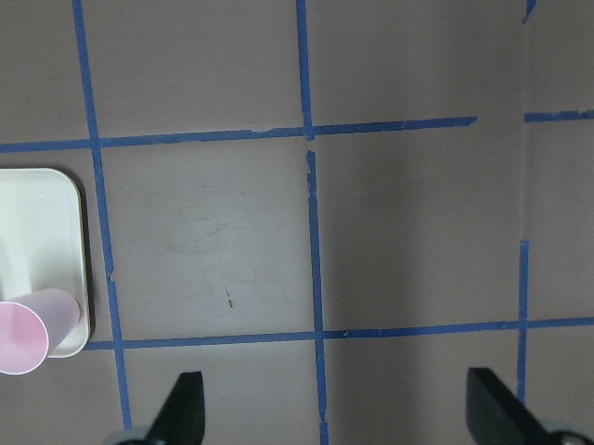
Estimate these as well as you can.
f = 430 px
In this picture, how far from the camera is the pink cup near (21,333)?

46.5cm

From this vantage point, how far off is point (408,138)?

47.9cm

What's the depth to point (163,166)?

48.6cm

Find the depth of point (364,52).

46.6cm

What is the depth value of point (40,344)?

46.8cm

